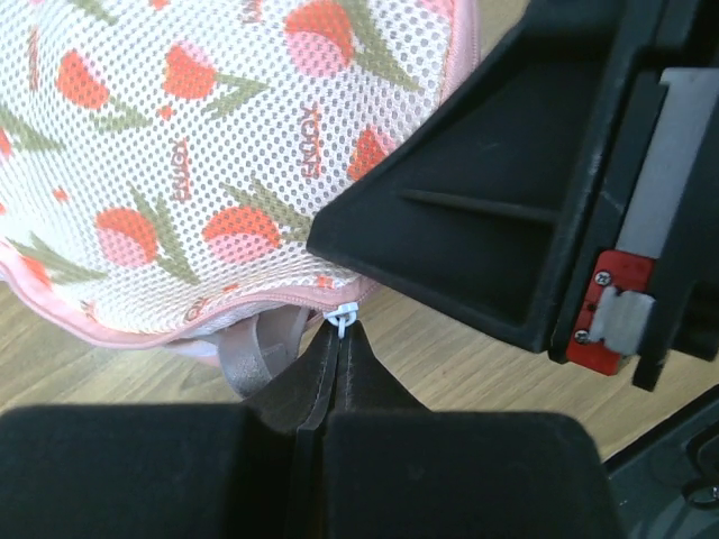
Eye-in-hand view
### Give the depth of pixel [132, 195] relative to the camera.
154 millimeters.

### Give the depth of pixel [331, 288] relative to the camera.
134 millimeters.

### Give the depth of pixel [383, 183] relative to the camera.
118 millimeters.

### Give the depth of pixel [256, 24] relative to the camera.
144 millimeters.

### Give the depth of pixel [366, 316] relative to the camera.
251 millimeters.

